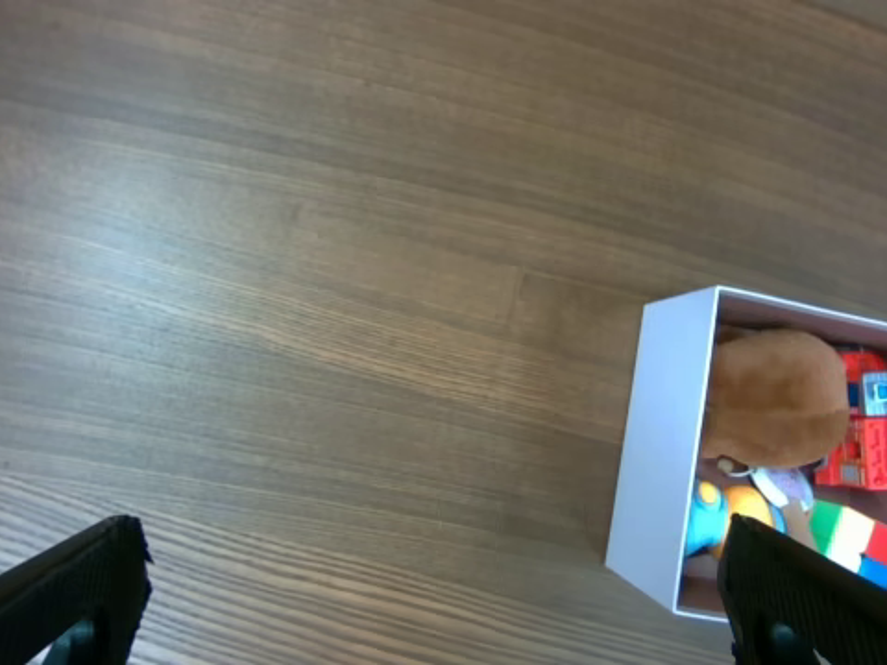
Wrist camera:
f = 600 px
The fingertips would draw level with the multicoloured puzzle cube at <856, 542> after a forward move of 22.0 centimetres.
Relative to the end effector, the multicoloured puzzle cube at <856, 542> falls on the right.
